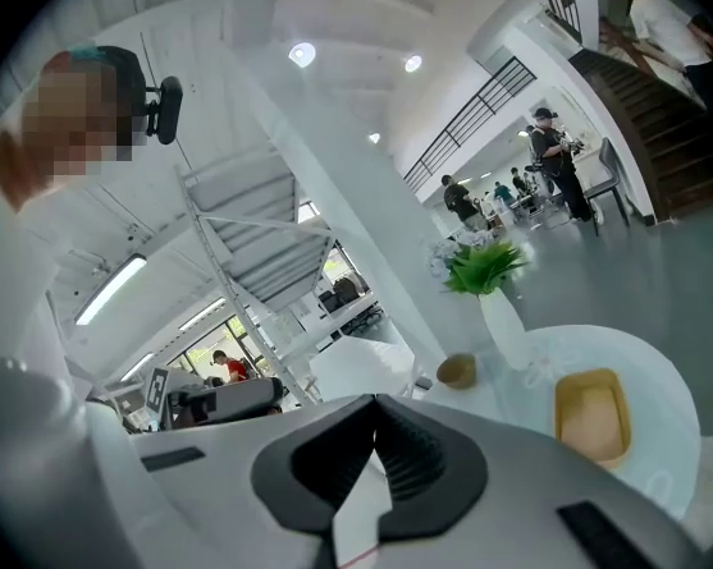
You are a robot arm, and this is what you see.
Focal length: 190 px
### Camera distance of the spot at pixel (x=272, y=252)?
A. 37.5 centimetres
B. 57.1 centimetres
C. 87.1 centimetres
C

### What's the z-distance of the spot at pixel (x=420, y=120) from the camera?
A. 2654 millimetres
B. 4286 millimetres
B

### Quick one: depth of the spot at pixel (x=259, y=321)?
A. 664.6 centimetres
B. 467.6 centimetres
B

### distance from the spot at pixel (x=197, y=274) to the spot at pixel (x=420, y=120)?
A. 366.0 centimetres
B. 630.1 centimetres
B

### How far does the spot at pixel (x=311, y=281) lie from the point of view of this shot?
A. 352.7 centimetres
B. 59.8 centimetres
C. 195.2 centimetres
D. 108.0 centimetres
C

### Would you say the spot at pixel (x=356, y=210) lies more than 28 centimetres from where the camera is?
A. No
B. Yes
B

